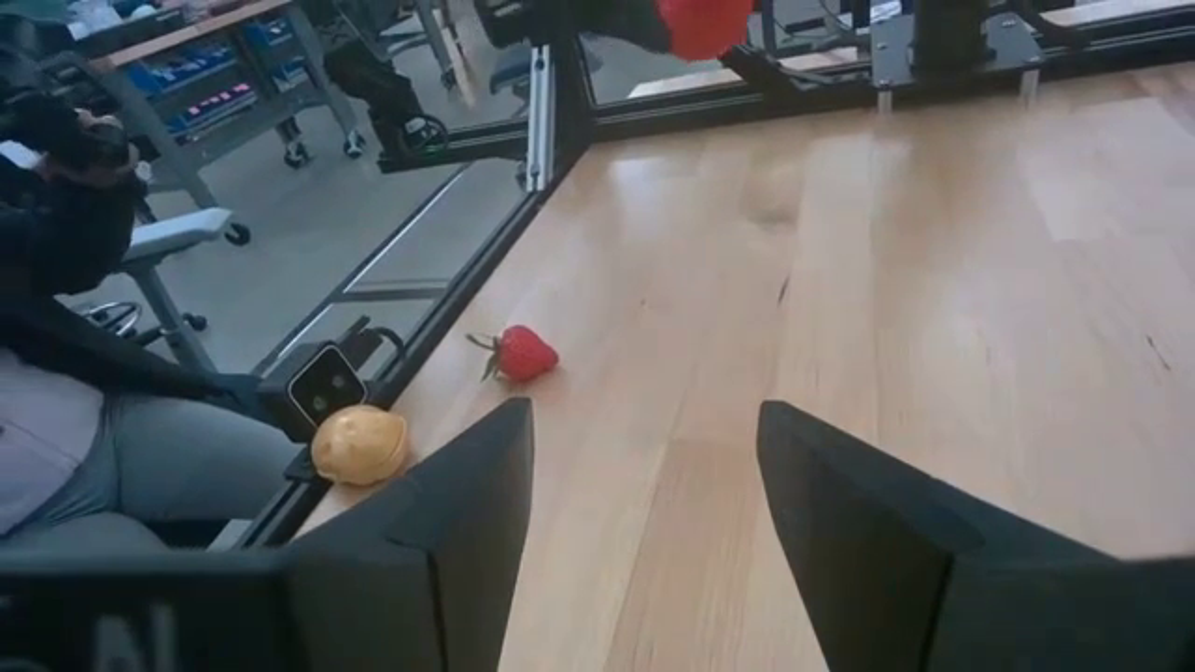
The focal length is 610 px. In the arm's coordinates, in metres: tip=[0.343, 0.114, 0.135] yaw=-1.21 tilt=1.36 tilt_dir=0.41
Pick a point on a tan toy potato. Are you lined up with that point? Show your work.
Tan toy potato: pixel (359, 447)
Where the gripper would land if it went straight down: below the picture
Offset right in the picture ≈ -0.169 m
Offset up in the picture ≈ 0.152 m
Picture right, in the arm's axes = (cos(yaw), sin(yaw)) = (cos(-1.21), sin(-1.21)) = (0.353, -0.936)
Picture up, in the arm's axes = (-sin(yaw), cos(yaw)) = (0.936, 0.353)
Move = offset right * picture right + offset up * picture up = -0.169 * (0.353, -0.936) + 0.152 * (0.936, 0.353) = (0.083, 0.212) m
Goal = tip + move = (0.343, 0.114) + (0.083, 0.212) = (0.426, 0.326) m
Length of the move = sqrt(0.083^2 + 0.212^2) = 0.228 m
Lined up (within 0.02 m)? 0.228 >= 0.02, so no
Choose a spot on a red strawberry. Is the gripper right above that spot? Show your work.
Red strawberry: pixel (525, 357)
Where the gripper would land if it went straight down: below the picture
Offset right in the picture ≈ -0.085 m
Offset up in the picture ≈ 0.214 m
Picture right, in the arm's axes = (cos(yaw), sin(yaw)) = (cos(-1.21), sin(-1.21)) = (0.353, -0.936)
Picture up, in the arm's axes = (-sin(yaw), cos(yaw)) = (0.936, 0.353)
Move = offset right * picture right + offset up * picture up = -0.085 * (0.353, -0.936) + 0.214 * (0.936, 0.353) = (0.170, 0.155) m
Goal = tip + move = (0.343, 0.114) + (0.170, 0.155) = (0.513, 0.269) m
Length of the move = sqrt(0.170^2 + 0.155^2) = 0.230 m
Lined up (within 0.02 m)? 0.230 >= 0.02, so no
